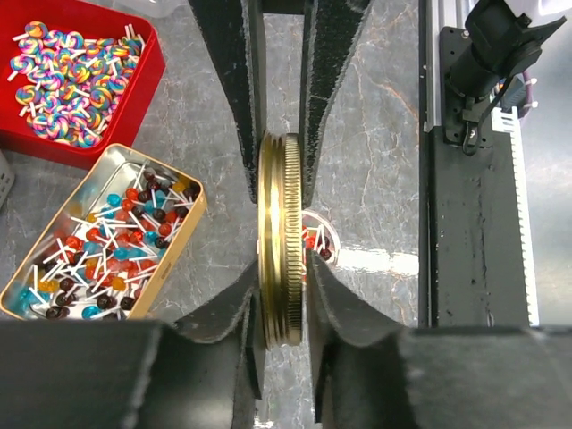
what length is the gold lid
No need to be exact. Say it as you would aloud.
seven centimetres
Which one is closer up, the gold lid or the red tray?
the gold lid
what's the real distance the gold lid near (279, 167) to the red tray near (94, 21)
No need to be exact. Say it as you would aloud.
forty-five centimetres
